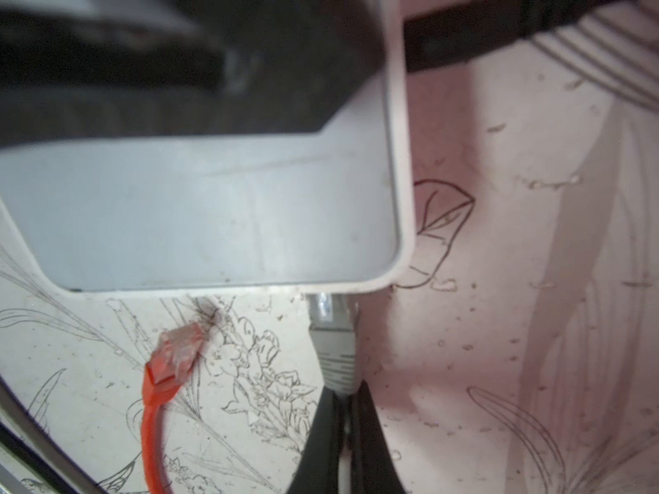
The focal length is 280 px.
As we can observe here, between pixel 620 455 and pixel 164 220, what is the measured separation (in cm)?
13.9

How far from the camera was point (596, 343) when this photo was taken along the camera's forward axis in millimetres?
70

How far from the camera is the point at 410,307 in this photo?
80 mm

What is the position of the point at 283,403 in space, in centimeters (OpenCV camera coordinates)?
(-1.8, 5.7, 11.1)

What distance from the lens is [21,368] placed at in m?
0.154

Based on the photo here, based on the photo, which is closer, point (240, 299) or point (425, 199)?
point (425, 199)

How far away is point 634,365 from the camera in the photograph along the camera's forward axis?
0.070m

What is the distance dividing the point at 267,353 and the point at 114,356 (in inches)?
3.02

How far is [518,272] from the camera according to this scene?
6.8 centimetres

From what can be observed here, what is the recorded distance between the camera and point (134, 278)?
2.72 inches

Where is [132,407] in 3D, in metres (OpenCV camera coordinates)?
(-0.094, 0.072, 0.140)

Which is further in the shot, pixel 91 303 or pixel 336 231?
pixel 91 303

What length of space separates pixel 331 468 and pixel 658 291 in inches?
3.33

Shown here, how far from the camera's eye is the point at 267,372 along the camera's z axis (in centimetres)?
10.6

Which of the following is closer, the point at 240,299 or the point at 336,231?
the point at 336,231

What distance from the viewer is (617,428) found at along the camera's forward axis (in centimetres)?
7.8

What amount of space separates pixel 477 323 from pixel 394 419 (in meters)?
0.047
